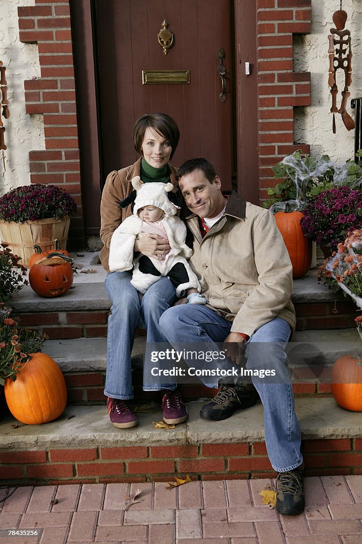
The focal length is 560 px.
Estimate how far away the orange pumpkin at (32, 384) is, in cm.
263.1
